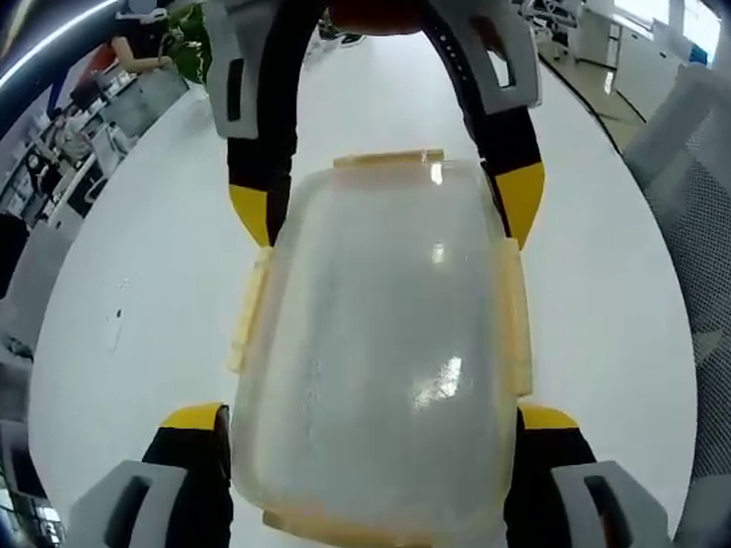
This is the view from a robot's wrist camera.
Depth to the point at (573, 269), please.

16.1 cm

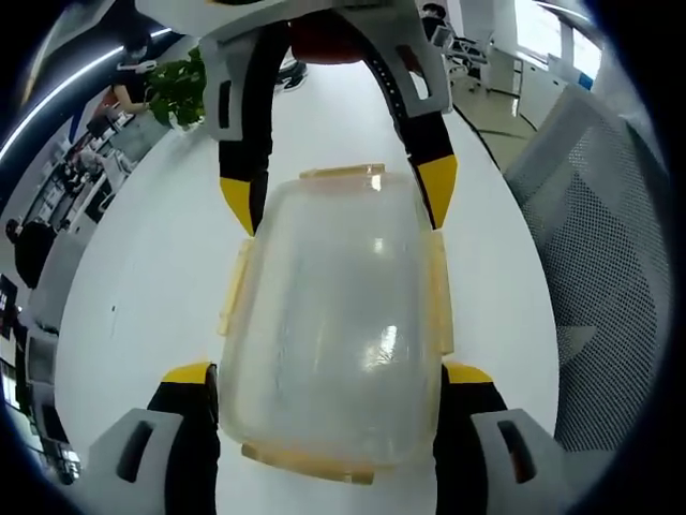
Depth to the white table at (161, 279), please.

25.2 cm

